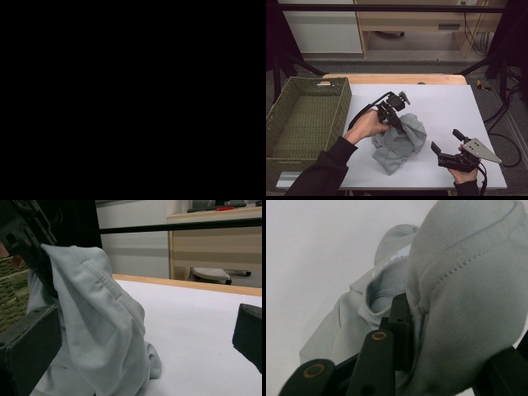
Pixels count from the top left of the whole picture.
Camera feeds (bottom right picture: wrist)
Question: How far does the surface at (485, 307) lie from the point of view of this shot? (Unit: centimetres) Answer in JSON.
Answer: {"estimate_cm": 6.2}

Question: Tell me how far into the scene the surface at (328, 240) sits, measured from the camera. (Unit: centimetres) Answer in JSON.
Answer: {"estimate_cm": 23.5}

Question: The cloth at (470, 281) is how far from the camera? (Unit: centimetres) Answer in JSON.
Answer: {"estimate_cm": 6.3}

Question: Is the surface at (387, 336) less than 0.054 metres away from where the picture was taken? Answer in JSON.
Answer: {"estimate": false}

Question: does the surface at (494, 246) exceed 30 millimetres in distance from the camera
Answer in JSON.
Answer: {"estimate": true}

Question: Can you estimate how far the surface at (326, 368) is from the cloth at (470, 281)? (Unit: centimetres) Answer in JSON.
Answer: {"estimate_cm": 5.7}

